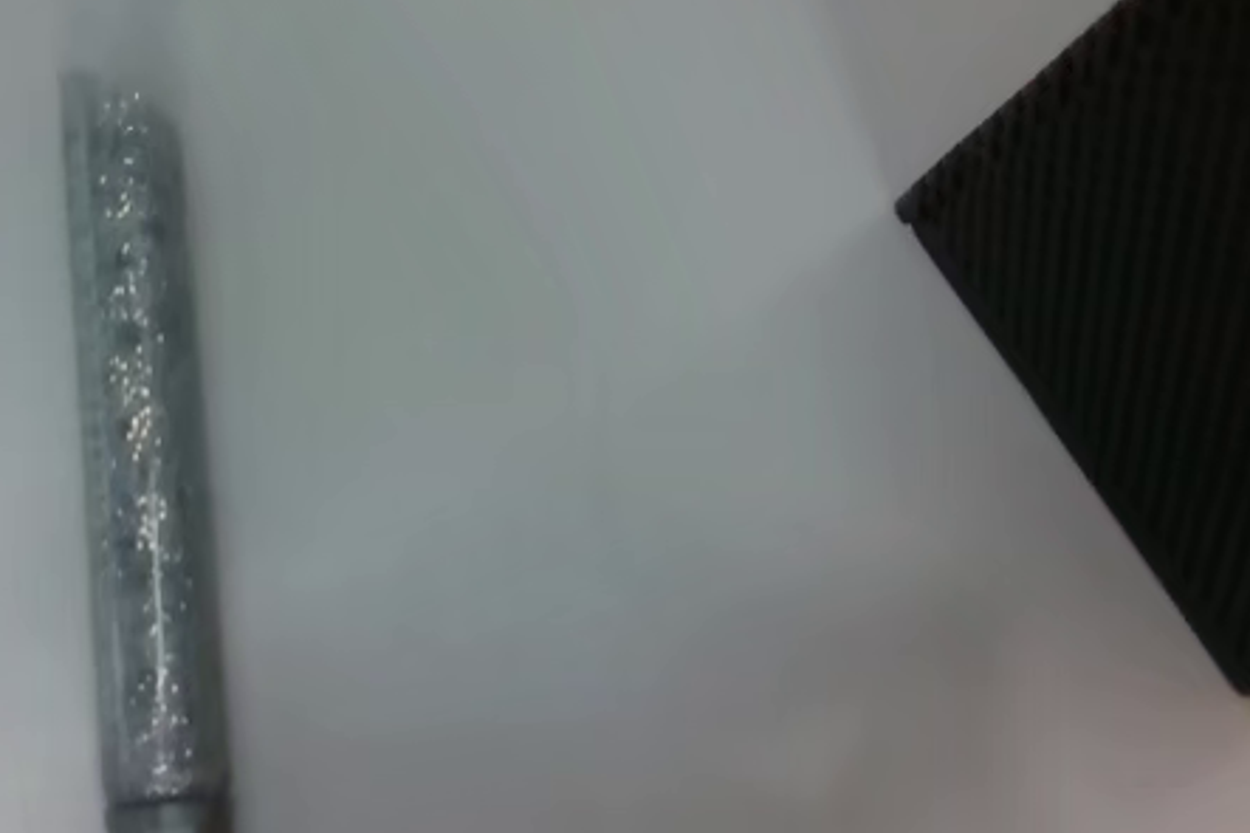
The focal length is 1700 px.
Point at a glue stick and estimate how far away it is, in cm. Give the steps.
Location: (145, 489)
Opposite edges: (87, 508), (210, 499)
Apparent size = sqrt((210 - 87)^2 + (508 - 499)^2) = 123 px
Real size: about 1.4 cm
Depth = focal length * real size / apparent size = 1700 * 1.4 / 123 = 19.3 cm
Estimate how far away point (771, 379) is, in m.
0.21
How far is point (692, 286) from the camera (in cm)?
21.4
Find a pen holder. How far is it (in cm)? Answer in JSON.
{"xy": [1132, 354], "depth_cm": 18.5}
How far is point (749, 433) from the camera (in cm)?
20.9
